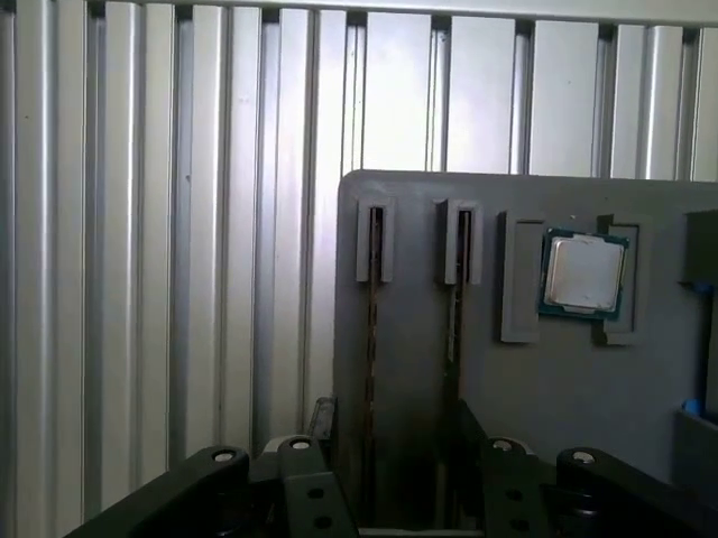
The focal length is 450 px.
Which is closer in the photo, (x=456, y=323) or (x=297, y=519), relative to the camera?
(x=297, y=519)

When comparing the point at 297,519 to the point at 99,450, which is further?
the point at 99,450

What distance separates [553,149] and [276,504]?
0.613 feet

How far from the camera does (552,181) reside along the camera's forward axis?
19.9cm

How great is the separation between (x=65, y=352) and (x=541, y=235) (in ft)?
0.727

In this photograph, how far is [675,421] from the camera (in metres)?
0.204

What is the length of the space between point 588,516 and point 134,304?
0.192 meters

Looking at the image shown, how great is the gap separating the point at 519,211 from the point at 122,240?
18.1cm

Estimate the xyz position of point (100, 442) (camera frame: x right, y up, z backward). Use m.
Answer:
(-0.122, -0.079, -0.206)

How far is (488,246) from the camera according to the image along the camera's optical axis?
19.9cm

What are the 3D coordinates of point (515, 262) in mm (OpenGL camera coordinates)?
(67, 5, -191)

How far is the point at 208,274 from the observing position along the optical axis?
0.204 meters

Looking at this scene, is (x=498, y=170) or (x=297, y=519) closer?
(x=297, y=519)

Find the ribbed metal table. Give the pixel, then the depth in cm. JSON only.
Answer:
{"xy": [136, 224], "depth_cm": 20.2}

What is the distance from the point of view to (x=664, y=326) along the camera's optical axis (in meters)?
0.203

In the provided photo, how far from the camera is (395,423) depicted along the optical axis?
0.203m

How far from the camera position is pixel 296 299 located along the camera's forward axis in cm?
20.5

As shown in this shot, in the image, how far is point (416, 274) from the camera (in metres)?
0.200

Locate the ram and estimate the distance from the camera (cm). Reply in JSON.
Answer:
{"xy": [370, 337], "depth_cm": 19.5}
